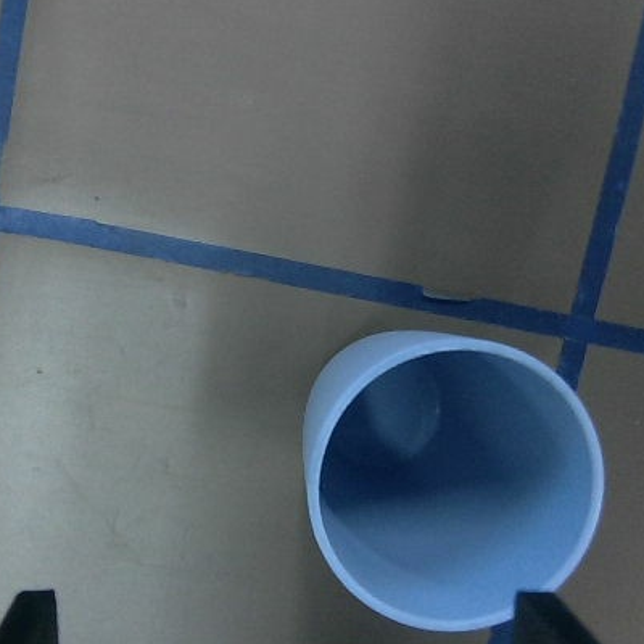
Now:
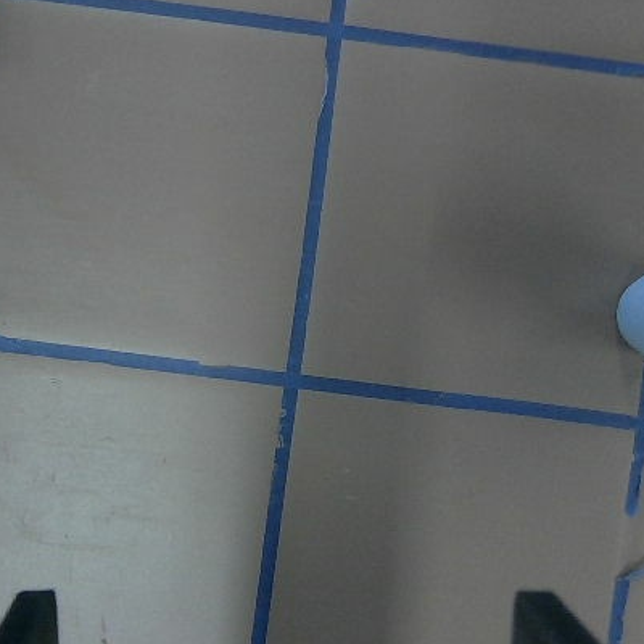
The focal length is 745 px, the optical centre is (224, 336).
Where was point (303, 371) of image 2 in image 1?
[599, 315]
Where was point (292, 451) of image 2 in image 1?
hidden
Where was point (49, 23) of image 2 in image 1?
out of view
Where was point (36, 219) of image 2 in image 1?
[162, 17]
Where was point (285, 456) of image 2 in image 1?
hidden
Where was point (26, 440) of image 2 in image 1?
[124, 398]
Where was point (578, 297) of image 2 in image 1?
out of view
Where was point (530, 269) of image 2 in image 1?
out of view
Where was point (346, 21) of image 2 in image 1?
out of view
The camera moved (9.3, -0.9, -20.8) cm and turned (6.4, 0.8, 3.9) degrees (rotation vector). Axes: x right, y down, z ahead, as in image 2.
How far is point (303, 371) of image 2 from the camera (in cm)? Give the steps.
Match in image 1: (599, 315)
Lens distortion: small
With the camera's turn undone = (599, 315) rotated by (-6.4, -0.8, -3.9) degrees = (587, 373)
Parallax in x = 587 - 303 = 284 px
Pixels from centre = 587 - 224 = 363 px
Depth = (focal length * move right - pixels from centre * move ahead) / parallax = (745 * 9.3 - 363 * (-20.8)) / 284 = (6928.5 - (-7550.4)) / 284 = 14478.9 / 284 = 51.0 cm
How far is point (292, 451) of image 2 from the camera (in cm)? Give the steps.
Match in image 1: hidden, so can't triangulate
Depth ≈ 50.8 cm
